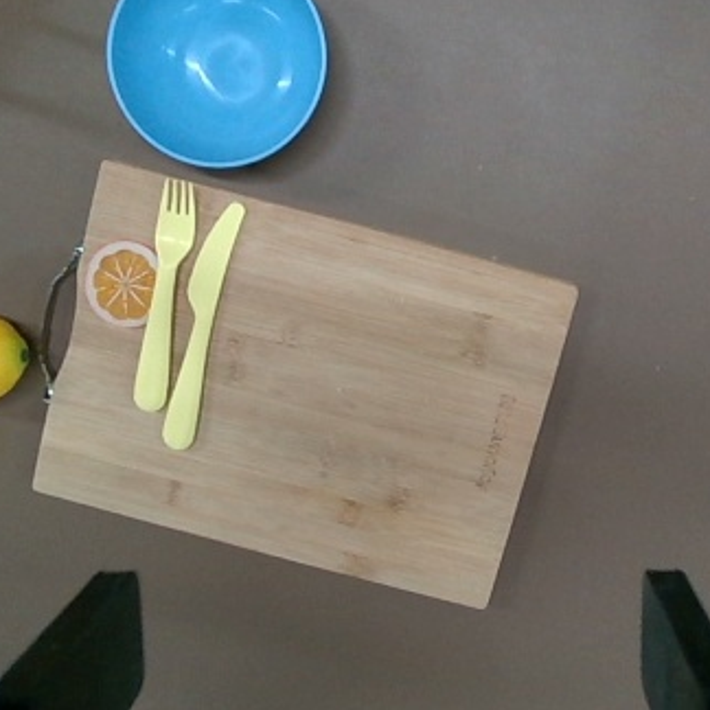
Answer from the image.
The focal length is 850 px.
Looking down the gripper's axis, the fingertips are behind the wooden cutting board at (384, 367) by 410 mm.
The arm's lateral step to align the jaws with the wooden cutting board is 33 mm left.
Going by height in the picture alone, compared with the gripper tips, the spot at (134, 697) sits lower.
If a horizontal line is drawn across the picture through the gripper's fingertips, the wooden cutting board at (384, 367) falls above it.
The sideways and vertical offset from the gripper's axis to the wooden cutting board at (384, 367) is 33 mm left and 41 mm down.
